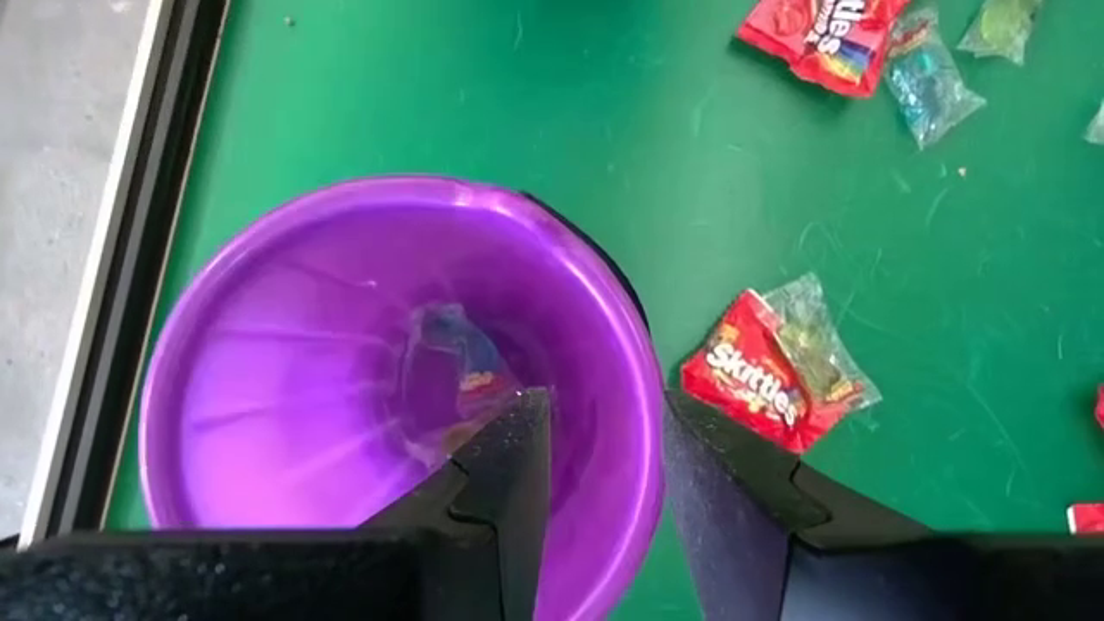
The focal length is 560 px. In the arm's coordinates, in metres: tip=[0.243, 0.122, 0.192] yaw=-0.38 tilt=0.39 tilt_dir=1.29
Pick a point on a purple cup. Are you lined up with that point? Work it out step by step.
Purple cup: at (392, 364)
Spot straight below the gripper: (597, 381)
Gap right in the picture ≈ -0.107 m
Gap up in the picture ≈ 0.001 m
Picture right, in the arm's axes = (cos(yaw), sin(yaw)) = (cos(-0.38), sin(-0.38)) = (0.929, -0.371)
Picture up, in the arm's axes = (-sin(yaw), cos(yaw)) = (0.371, 0.929)
Move = gap right × picture right + gap up × picture up = -0.107 × (0.929, -0.371) + 0.001 × (0.371, 0.929) = (-0.099, 0.041) m
Target = tip + move = (0.243, 0.122) + (-0.099, 0.041) = (0.144, 0.163) m
Length of the move = √((-0.099)² + 0.041²) = 0.107 m
Lined up (within 0.02 m)? 0.107 ≥ 0.02, so no
